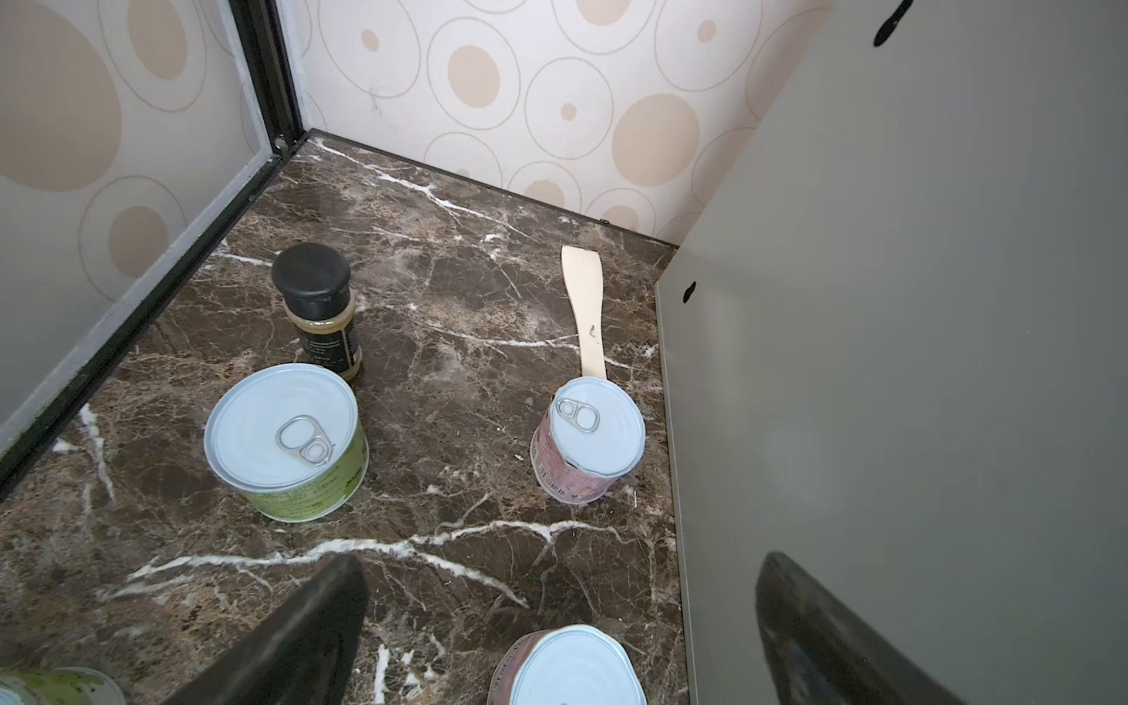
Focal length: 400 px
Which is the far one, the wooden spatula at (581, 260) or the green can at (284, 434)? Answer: the wooden spatula
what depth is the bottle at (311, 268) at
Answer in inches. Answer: 9.3 in
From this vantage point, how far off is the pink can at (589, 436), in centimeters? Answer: 28.4 cm
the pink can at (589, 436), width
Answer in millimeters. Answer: 72 mm
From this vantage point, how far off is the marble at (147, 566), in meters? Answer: 0.226 m
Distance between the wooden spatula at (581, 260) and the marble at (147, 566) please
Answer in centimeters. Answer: 42.1 cm
